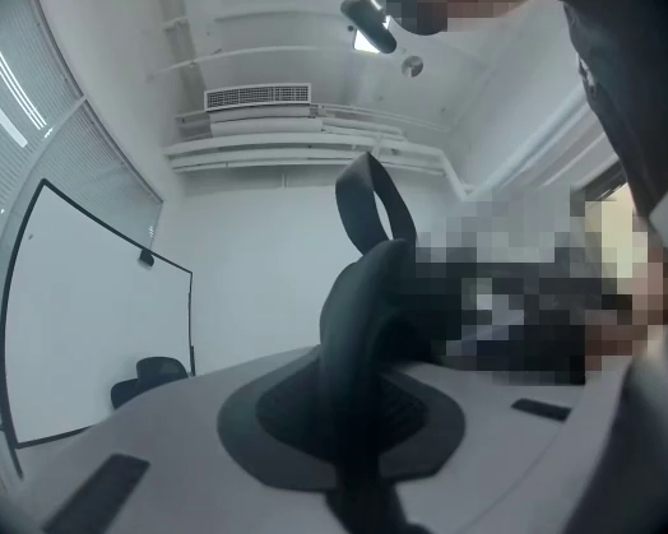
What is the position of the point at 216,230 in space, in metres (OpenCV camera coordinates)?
(-1.157, -0.349, 1.698)

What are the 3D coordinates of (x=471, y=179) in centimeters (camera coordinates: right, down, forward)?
(155.6, -97.7, 177.0)

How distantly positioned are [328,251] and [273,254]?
1.660ft

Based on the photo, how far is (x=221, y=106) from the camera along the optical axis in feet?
3.754

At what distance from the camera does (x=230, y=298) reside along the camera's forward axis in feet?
5.040

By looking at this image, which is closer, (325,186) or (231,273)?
(231,273)

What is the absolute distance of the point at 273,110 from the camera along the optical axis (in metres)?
1.320

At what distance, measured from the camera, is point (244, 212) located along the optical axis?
1795mm

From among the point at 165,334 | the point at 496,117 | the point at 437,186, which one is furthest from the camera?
the point at 437,186

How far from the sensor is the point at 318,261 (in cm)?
175.0

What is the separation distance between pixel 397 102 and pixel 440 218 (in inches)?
58.90

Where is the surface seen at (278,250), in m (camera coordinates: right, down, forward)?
(-0.510, -0.149, 1.728)

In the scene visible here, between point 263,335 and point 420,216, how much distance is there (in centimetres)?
202.6

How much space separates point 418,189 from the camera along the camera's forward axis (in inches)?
85.77

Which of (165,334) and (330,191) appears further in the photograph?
(330,191)

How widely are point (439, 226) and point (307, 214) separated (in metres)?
1.506

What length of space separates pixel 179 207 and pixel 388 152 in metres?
2.321

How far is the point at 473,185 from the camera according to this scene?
165.4 cm

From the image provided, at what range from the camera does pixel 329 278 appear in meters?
1.717

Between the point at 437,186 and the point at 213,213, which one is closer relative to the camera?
the point at 213,213

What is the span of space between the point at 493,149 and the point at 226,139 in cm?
261.4

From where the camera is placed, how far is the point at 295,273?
5.528 ft

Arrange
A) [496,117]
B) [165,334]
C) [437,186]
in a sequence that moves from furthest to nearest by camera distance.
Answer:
[437,186] → [496,117] → [165,334]
